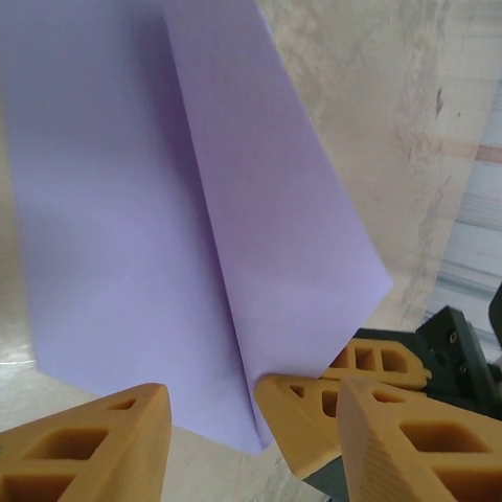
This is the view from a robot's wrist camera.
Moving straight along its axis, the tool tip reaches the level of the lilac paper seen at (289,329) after 4.4 cm.
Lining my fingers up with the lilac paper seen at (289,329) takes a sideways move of 1.3 cm right.
